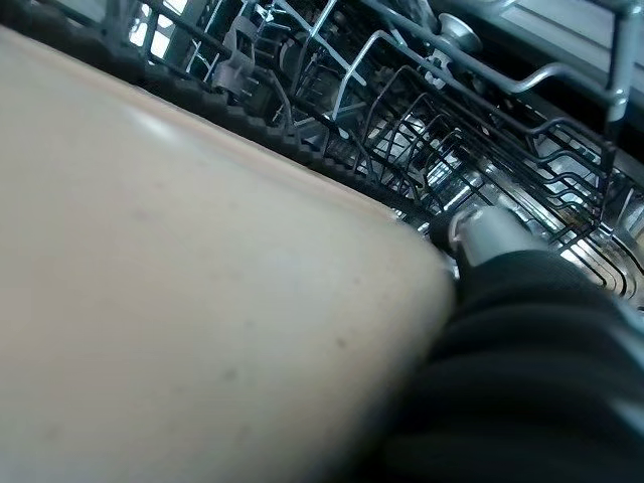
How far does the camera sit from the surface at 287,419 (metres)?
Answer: 0.050 m
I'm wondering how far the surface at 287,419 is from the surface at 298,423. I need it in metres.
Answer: 0.002 m
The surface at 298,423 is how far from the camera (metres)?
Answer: 0.051 m
